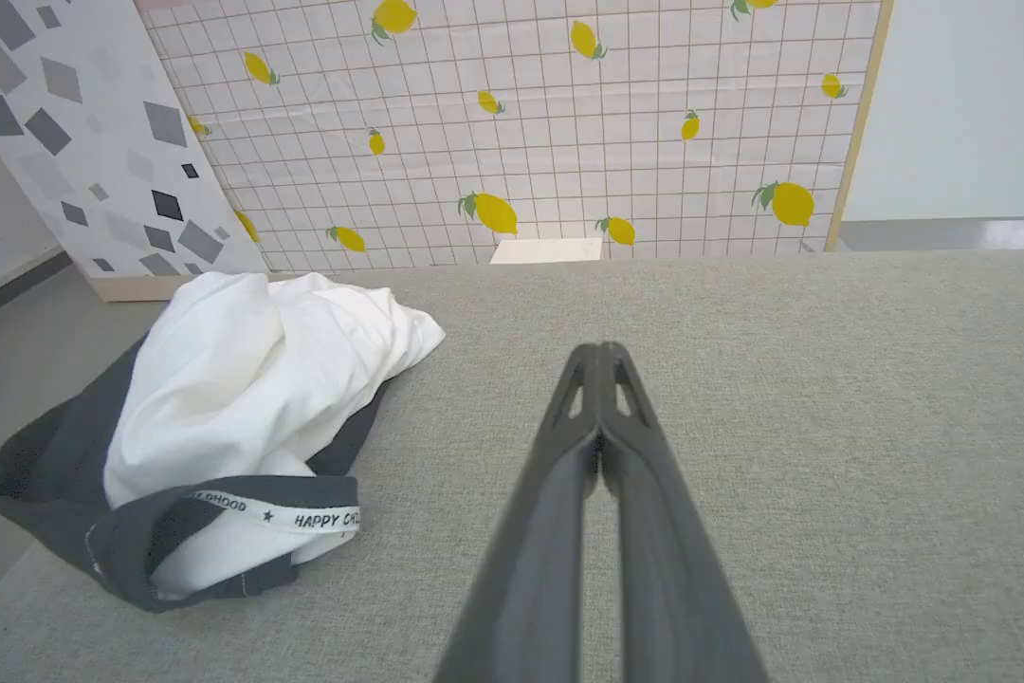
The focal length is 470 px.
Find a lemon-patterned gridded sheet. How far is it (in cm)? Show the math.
Pixel: (425, 129)
Opposite edges: (199, 135), (851, 135)
Span in the image = 851 − 199 = 652 px
True span ≈ 125.0 cm
Distance from the camera = focal length × true span / span in the image = 470 × 125.0 / 652 = 90.1 cm
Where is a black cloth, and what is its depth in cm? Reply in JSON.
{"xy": [66, 472], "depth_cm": 20.3}
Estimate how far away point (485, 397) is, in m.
0.312
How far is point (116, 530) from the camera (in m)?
0.166
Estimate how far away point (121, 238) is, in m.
1.071
